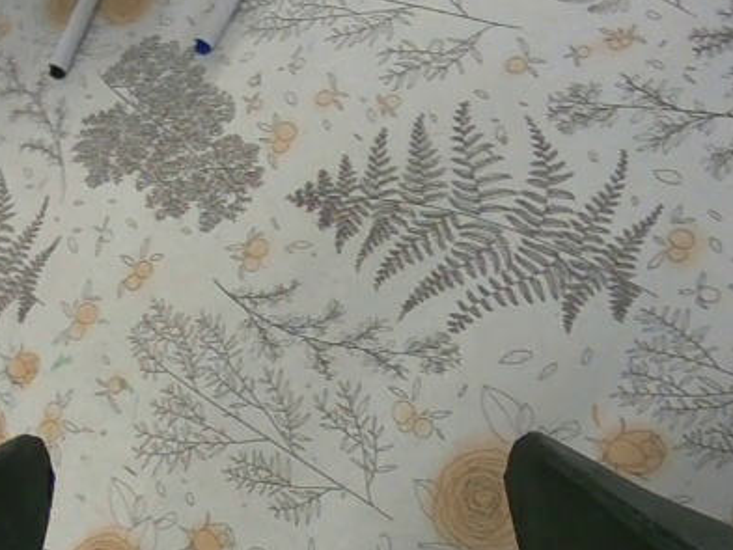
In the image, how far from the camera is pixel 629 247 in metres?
0.328

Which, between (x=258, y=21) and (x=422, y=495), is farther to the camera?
(x=258, y=21)

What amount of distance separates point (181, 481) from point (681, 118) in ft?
0.842

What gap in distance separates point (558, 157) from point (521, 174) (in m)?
0.016

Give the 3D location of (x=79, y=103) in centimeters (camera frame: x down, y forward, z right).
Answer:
(-9.5, 44.2, -16.0)

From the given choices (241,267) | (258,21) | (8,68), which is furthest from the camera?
(8,68)

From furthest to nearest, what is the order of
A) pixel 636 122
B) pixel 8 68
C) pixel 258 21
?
pixel 8 68 > pixel 258 21 > pixel 636 122

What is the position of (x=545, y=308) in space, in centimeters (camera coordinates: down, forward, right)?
(1.4, 32.9, 7.0)

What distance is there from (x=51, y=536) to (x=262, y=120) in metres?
0.224

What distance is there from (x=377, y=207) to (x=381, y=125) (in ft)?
0.135

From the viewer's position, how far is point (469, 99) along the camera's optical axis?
37.2cm

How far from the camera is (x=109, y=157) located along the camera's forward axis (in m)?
0.423

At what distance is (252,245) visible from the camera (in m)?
0.378

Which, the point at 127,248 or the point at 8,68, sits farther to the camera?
the point at 8,68

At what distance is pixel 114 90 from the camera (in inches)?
17.24

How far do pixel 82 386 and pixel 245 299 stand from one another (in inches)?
3.66

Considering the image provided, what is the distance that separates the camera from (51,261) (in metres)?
0.410

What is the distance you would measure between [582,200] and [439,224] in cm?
5.8

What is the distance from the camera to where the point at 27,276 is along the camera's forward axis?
0.411 metres

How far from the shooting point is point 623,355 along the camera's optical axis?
0.314 m

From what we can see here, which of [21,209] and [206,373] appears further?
[21,209]

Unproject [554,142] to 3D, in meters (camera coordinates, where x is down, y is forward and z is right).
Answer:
(-0.054, 0.353, 0.077)

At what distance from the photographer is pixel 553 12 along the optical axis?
1.232 feet
